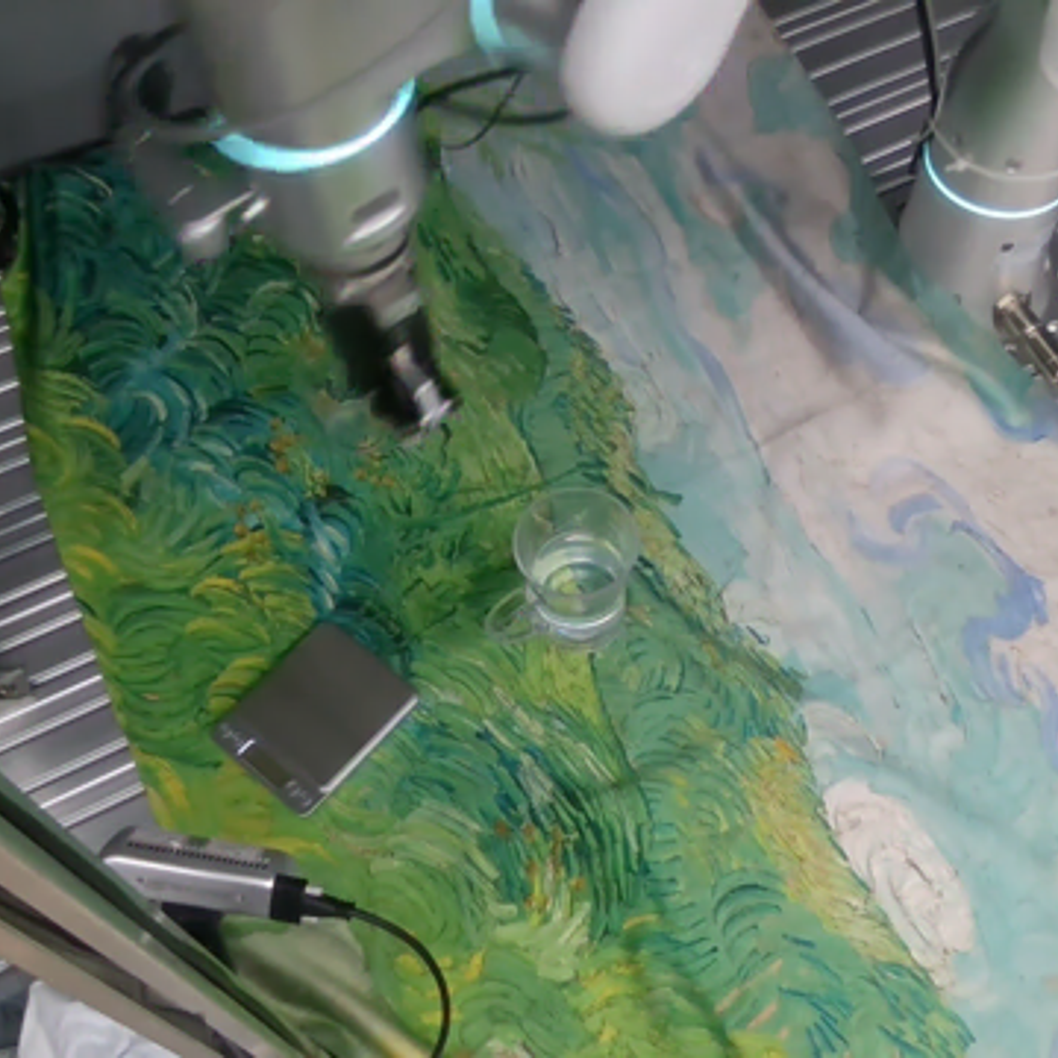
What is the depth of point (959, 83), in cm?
101.6
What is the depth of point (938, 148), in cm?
107.2
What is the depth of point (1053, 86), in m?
0.959
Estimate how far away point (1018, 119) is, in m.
0.993
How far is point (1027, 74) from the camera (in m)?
0.959
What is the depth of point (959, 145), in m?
1.045
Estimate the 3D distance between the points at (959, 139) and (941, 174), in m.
0.045
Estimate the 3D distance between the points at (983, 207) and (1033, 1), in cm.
20.0
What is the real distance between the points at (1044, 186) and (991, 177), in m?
0.044
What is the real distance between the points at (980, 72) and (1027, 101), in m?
0.042
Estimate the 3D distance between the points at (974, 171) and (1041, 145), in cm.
5.8
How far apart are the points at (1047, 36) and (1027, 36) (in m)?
0.020
